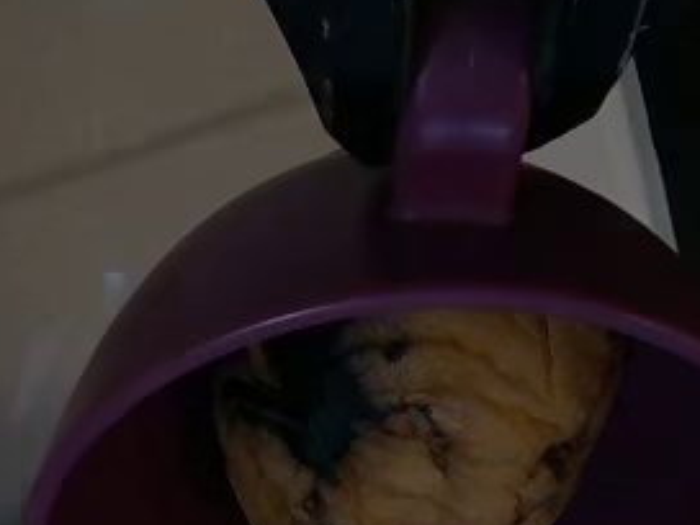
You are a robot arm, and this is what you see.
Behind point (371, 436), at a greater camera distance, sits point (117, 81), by 0.50m.
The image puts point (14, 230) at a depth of 0.64m.
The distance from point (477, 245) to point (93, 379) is 0.05m.
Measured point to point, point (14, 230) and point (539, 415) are 0.57m apart.
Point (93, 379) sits 0.11m from the camera.
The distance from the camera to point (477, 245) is 0.09m.
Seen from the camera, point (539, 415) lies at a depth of 0.11m.
